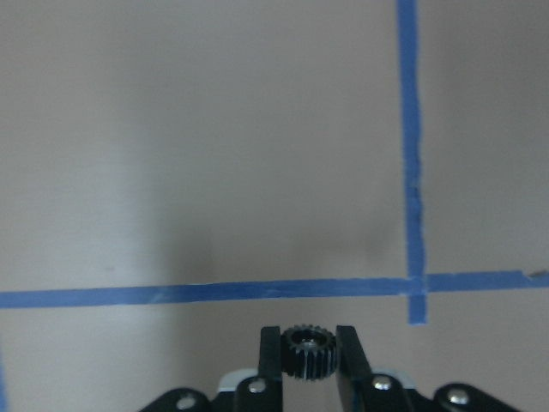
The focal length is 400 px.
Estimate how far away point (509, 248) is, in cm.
20.5
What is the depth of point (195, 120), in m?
0.204
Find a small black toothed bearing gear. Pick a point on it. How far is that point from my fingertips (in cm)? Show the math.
Where the fingertips would meet: at (307, 350), depth: about 16.0 cm
Small black toothed bearing gear: at (310, 356), depth: about 13.4 cm
Forward = object depth - fingertip depth = 13.4 - 16.0 = -2.6 cm
Right of the fingertips: about -0.1 cm
Down from the fingertips: about -0.7 cm
Straight-line distance = sqrt(forward^2 + right^2 + down^2) = sqrt((-2.6)^2 + (-0.1)^2 + (-0.7)^2) = 2.7 cm
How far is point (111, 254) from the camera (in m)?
0.217
